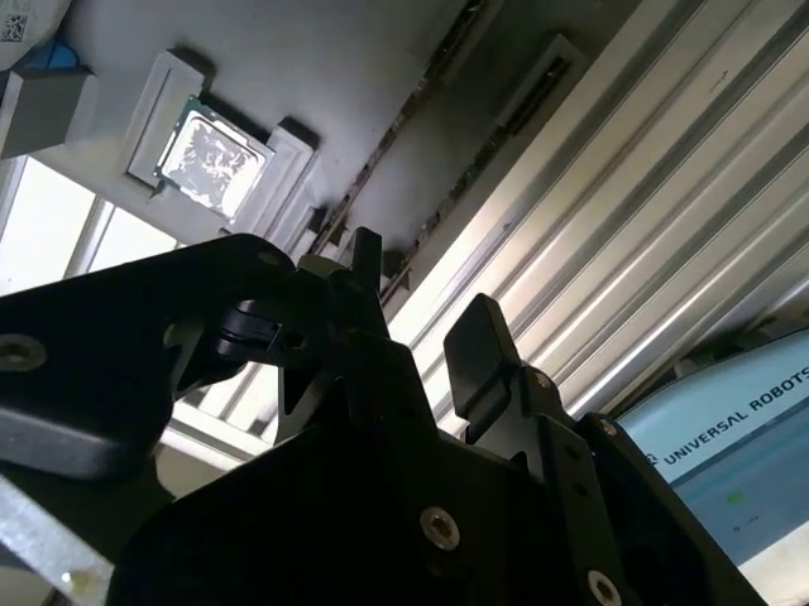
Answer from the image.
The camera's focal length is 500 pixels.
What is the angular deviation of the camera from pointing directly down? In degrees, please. 29
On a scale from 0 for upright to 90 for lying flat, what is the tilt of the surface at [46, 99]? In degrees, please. 5
